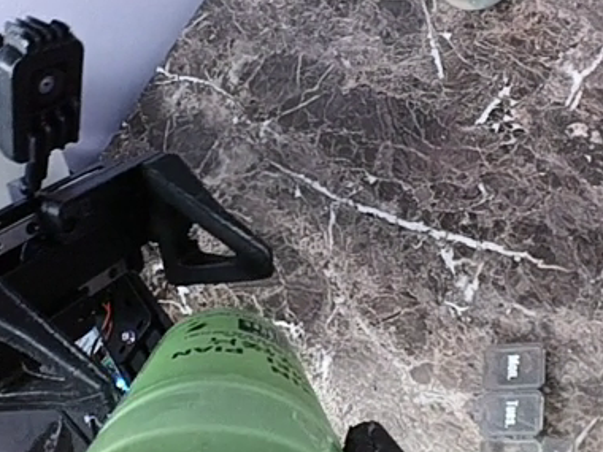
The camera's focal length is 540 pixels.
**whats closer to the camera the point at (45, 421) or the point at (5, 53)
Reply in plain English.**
The point at (45, 421) and the point at (5, 53) differ in depth, and the closer of them is the point at (5, 53).

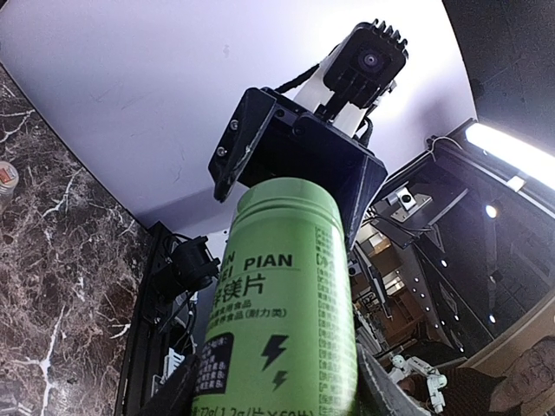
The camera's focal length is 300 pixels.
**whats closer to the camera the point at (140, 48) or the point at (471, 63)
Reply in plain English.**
The point at (140, 48) and the point at (471, 63) differ in depth, and the closer of them is the point at (140, 48).

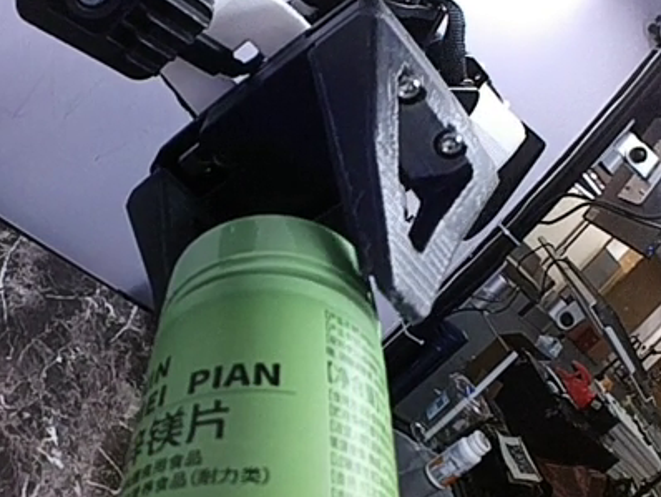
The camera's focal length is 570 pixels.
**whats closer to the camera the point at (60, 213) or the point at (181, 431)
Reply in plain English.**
The point at (60, 213) and the point at (181, 431) differ in depth, and the closer of them is the point at (181, 431).

